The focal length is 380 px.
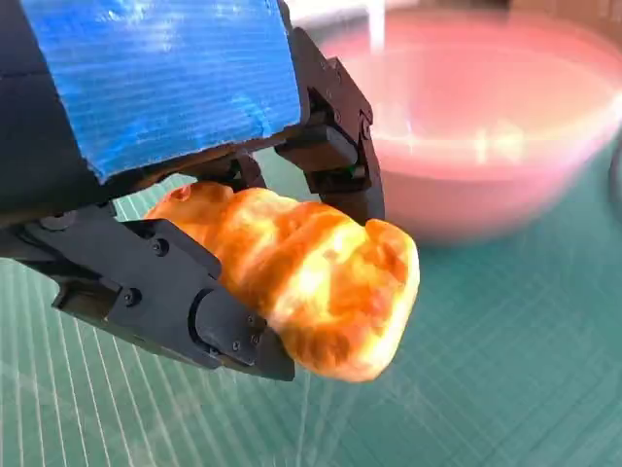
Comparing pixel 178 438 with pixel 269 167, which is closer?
pixel 178 438

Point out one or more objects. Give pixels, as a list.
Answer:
- bread (311, 282)

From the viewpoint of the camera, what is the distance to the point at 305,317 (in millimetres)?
106

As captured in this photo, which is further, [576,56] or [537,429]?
[576,56]

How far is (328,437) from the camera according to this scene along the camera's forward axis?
7.24 inches

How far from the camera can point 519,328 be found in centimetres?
21.3

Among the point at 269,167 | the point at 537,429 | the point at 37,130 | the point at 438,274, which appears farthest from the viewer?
the point at 269,167

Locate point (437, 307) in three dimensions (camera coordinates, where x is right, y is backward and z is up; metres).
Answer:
(0.077, -0.228, -0.043)

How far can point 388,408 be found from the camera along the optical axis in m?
0.190

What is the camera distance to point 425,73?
0.318 metres

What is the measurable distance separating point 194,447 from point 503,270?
0.205 m

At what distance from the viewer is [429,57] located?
12.45 inches

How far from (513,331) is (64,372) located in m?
0.261

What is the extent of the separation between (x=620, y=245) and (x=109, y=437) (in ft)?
1.064

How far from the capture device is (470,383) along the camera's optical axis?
0.194 m

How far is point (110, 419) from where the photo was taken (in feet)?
0.661

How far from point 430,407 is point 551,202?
0.184 m

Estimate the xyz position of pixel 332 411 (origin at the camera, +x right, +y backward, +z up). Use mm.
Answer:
(12, -192, -89)
